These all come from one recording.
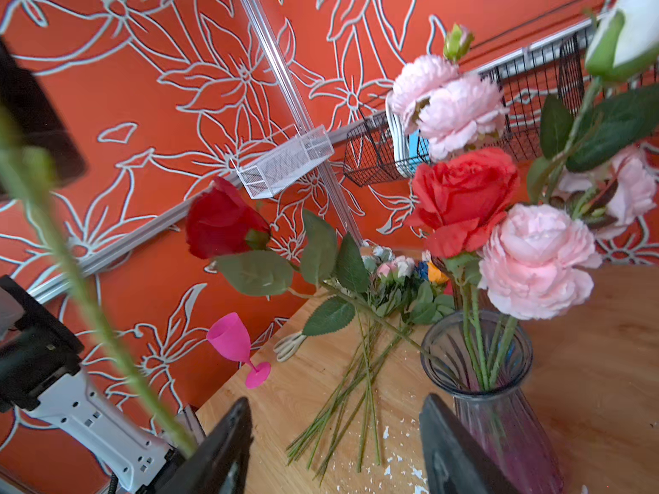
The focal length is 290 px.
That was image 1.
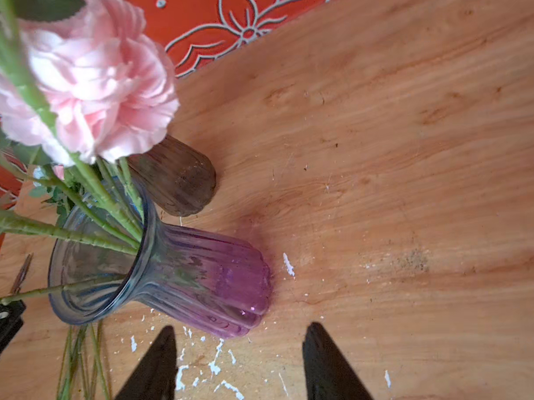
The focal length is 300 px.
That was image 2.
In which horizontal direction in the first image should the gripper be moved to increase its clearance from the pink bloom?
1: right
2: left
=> 2
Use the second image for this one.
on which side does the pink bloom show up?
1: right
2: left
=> 2
